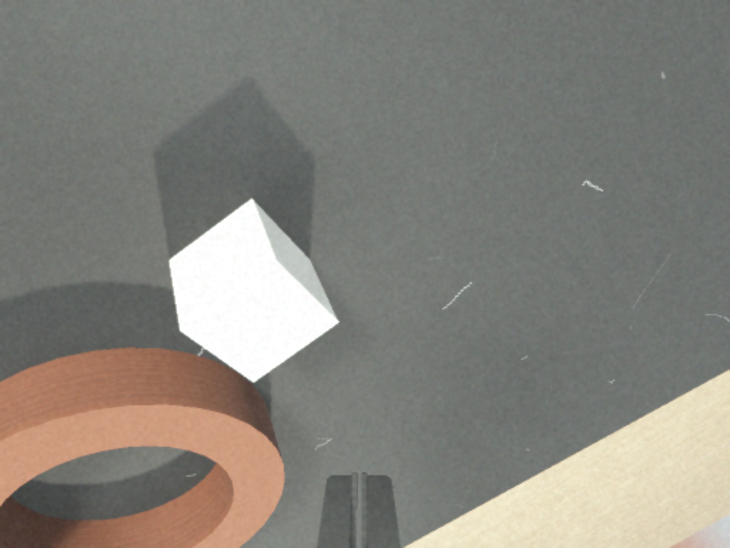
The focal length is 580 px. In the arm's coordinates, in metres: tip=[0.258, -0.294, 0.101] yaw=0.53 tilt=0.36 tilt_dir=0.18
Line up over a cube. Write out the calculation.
Cube: at (250, 293)
Where the gripper would land: (292, 311)
Offset right in the image ≈ -0.011 m
Offset up in the image ≈ 0.010 m
Image right, in the arm's axes = (cos(yaw), sin(yaw)) = (cos(0.53), sin(0.53)) = (0.863, 0.506)
Image up, in the arm's axes = (-sin(yaw), cos(yaw)) = (-0.506, 0.863)
Move = offset right × image right + offset up × image up = -0.011 × (0.863, 0.506) + 0.010 × (-0.506, 0.863) = (-0.015, 0.003) m
New position = tip + move = (0.258, -0.294) + (-0.015, 0.003) = (0.243, -0.291) m
Length of the move = √((-0.015)² + 0.003²) = 0.015 m
Lined up to begin with (within 0.02 m)? 0.015 < 0.02, so yes
